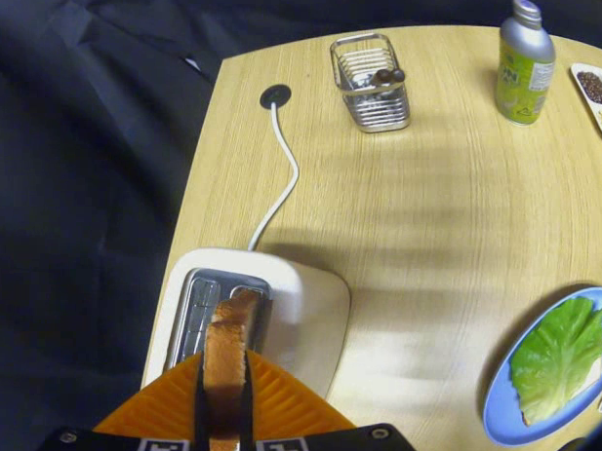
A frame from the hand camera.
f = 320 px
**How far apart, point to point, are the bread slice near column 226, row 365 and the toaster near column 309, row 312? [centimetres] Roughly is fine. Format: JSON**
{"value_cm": 11}

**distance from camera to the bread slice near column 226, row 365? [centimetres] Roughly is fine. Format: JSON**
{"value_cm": 11}

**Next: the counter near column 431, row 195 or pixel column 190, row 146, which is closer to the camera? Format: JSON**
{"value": "counter near column 431, row 195"}

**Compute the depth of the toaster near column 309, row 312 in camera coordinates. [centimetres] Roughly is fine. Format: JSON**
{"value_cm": 22}

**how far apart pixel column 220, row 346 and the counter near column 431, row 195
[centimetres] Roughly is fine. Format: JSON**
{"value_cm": 31}

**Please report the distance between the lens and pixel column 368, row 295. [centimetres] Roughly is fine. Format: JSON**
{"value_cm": 35}

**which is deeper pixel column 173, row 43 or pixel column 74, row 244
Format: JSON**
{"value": "pixel column 173, row 43"}

